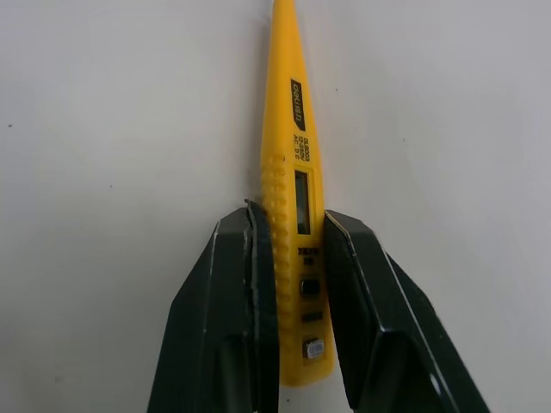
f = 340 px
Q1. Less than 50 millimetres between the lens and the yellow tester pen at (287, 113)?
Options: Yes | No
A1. No

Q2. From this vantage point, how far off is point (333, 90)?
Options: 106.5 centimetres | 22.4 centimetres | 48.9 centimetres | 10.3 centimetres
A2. 10.3 centimetres

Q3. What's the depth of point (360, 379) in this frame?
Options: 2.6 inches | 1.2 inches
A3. 2.6 inches

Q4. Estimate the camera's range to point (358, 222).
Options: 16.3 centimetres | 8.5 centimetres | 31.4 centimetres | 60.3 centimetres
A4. 8.5 centimetres

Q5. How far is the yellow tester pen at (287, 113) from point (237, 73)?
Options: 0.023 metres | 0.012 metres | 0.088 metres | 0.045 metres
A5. 0.023 metres

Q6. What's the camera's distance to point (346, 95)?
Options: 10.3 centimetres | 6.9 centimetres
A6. 10.3 centimetres

